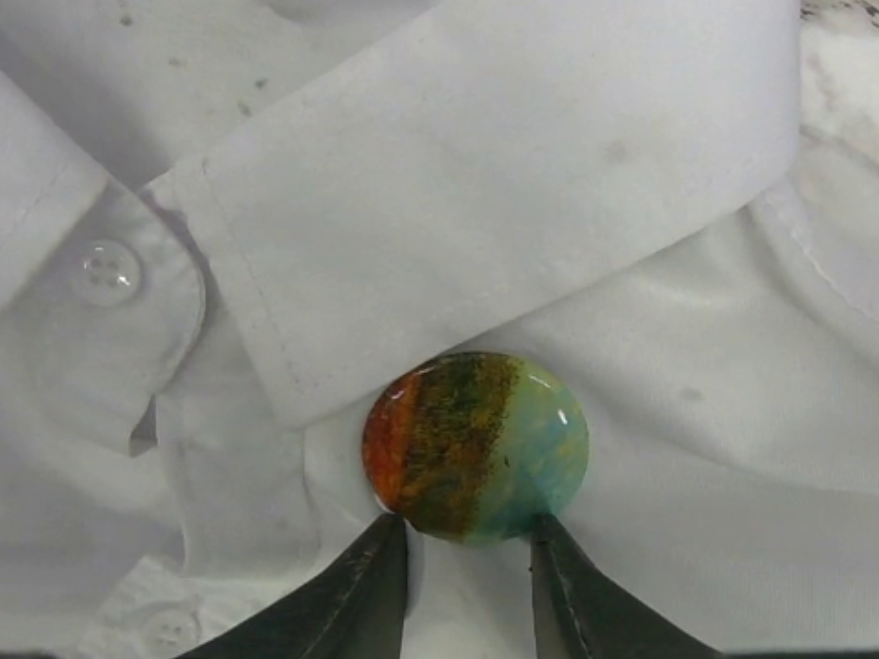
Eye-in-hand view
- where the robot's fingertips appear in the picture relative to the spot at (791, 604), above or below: above
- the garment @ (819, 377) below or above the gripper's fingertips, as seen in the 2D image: above
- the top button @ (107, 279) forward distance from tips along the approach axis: 3 centimeters
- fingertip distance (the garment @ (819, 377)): 8 centimeters
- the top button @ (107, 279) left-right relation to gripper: left
